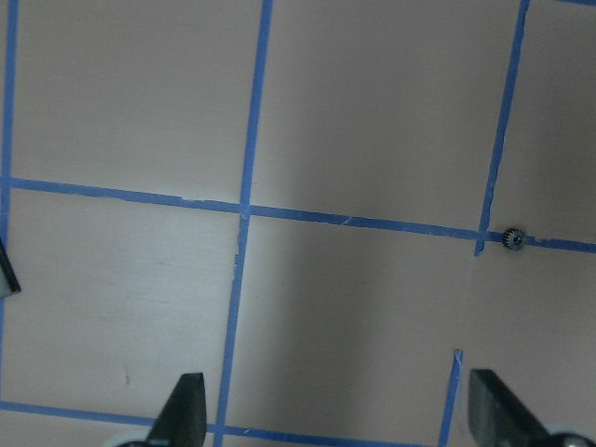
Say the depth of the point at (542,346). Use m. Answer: 0.458 meters
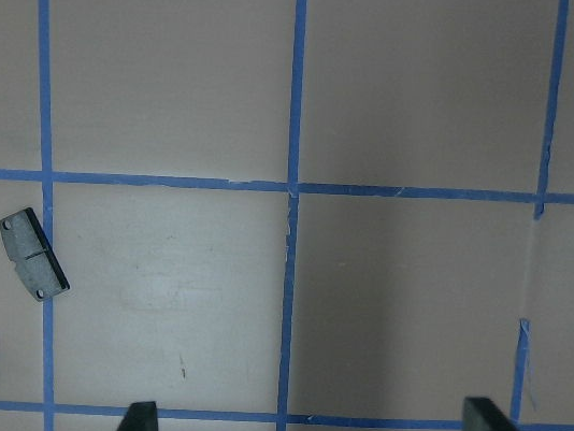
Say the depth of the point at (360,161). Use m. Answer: 0.489 meters
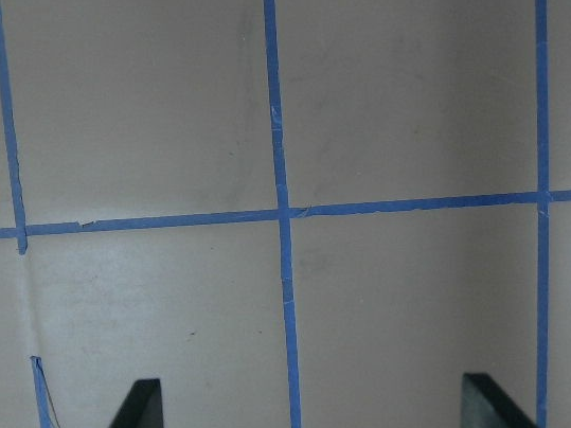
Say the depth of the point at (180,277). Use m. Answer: 0.463 meters
